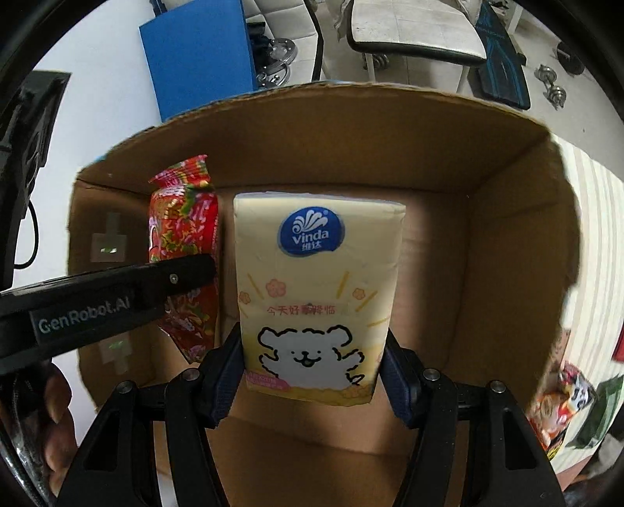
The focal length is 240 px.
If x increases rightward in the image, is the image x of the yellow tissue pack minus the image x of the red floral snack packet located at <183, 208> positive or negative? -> Positive.
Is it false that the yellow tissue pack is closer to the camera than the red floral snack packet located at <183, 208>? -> No.
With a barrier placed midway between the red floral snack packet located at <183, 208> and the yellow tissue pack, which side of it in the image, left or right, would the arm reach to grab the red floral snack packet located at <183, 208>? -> Left.
